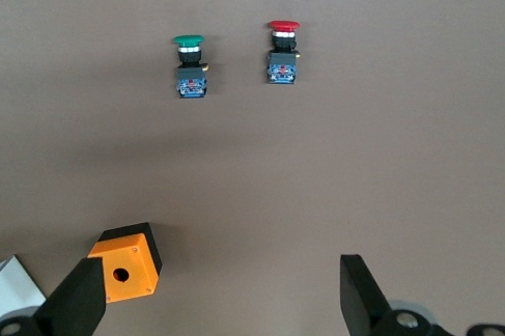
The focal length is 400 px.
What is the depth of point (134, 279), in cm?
54.7
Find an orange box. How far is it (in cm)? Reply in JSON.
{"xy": [129, 262], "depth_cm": 54.0}
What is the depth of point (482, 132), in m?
0.566
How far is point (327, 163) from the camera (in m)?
0.574
